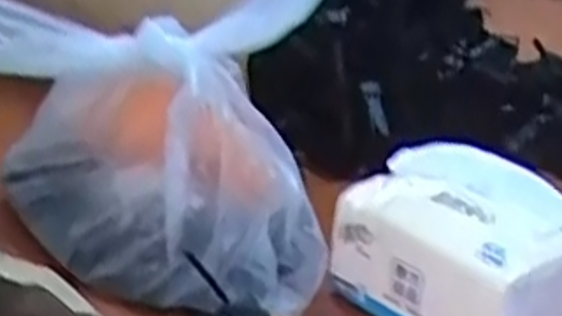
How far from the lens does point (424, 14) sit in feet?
2.94

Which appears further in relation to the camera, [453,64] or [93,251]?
[453,64]

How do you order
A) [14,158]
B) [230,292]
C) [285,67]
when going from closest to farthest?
[230,292] → [14,158] → [285,67]

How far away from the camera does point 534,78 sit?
0.89 m

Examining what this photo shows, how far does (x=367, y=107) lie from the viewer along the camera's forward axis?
0.79 metres

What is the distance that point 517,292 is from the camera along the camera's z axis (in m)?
0.53

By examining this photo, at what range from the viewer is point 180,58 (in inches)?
24.19

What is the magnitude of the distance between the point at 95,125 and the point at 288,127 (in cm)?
21.7

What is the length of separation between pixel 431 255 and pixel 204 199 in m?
0.14

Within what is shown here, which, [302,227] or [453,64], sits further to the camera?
[453,64]

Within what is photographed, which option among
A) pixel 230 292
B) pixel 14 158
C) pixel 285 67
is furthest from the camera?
pixel 285 67

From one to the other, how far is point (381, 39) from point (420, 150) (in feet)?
0.90

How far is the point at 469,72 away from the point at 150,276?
0.41 metres

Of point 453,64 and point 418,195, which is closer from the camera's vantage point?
point 418,195

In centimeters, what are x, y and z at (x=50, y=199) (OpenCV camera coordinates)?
(-14.3, 2.6, 65.0)

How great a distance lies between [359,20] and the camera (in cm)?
87.5

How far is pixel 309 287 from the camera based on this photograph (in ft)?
2.04

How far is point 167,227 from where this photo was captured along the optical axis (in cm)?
60.4

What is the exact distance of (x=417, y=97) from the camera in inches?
35.31

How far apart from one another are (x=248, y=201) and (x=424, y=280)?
0.11 m

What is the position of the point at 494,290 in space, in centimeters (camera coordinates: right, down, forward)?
(11.2, 7.0, 52.8)

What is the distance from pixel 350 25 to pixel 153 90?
28.6 centimetres

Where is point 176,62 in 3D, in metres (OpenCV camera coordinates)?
(-0.062, -0.057, 0.615)
